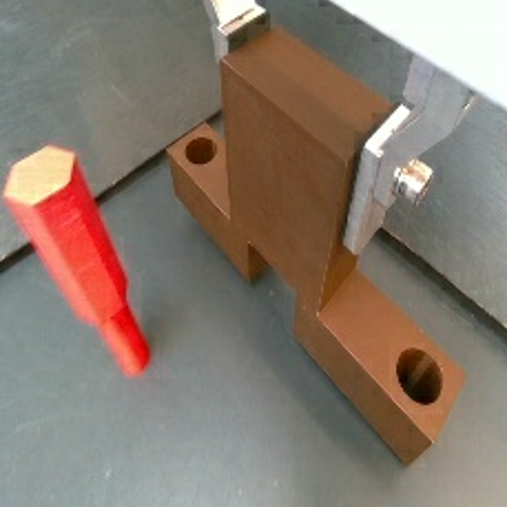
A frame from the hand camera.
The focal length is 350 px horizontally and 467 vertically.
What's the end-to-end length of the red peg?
approximately 9.9 centimetres
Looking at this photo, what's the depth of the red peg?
approximately 10.9 centimetres
